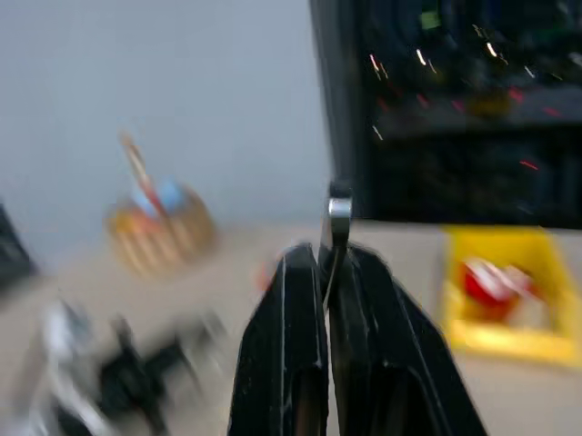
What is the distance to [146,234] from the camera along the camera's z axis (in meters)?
0.636

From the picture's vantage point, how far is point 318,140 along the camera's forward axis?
863mm

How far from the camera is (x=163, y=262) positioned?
65.7 cm

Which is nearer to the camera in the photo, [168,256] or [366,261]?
[366,261]

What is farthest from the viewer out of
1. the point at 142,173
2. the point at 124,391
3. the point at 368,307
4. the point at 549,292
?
the point at 142,173

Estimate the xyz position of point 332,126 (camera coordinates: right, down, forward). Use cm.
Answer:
(10.4, -21.1, 83.8)

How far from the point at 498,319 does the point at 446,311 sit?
7.6cm

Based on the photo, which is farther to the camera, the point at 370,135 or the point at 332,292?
the point at 370,135

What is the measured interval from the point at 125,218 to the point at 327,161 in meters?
0.471

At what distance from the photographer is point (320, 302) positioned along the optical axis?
69 mm

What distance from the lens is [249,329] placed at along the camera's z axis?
0.223 feet

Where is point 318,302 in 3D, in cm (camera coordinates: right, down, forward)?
(0.6, 1.6, 6.9)

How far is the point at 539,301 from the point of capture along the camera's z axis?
16.37 inches

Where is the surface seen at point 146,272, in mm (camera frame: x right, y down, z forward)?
(-252, 100, 643)

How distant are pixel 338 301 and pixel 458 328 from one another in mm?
367

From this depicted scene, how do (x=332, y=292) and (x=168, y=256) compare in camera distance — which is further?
(x=168, y=256)

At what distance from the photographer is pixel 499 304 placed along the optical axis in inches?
16.63

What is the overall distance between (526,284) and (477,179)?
0.644 meters

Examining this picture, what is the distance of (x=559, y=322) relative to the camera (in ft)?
1.210

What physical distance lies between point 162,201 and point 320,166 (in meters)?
0.395

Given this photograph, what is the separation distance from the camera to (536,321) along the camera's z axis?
15.66 inches

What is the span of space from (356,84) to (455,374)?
36.52 inches

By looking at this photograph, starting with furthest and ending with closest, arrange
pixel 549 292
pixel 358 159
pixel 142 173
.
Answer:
pixel 358 159, pixel 142 173, pixel 549 292
